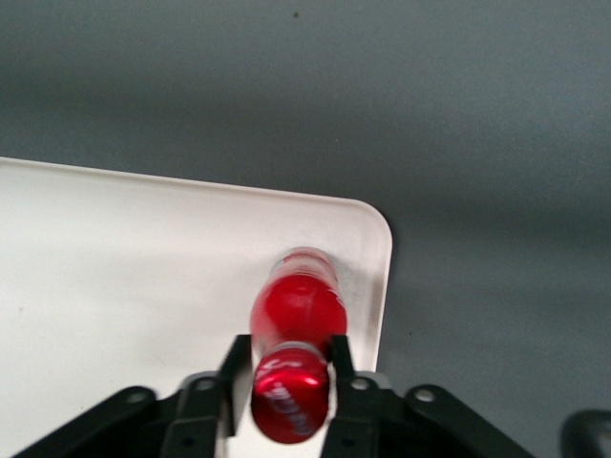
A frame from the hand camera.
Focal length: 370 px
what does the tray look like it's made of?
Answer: probably plastic
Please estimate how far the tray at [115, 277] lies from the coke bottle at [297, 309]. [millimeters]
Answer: 214 mm
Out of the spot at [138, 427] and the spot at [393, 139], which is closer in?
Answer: The spot at [138, 427]
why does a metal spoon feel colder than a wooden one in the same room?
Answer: metal conducts heat away from your hand faster than wood does.
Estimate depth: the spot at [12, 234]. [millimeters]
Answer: 309 mm
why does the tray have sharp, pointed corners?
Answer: it doesn't, the visible corner is rounded
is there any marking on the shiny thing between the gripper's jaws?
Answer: yes, some pale lettering
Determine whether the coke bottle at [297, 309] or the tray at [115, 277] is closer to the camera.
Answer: The coke bottle
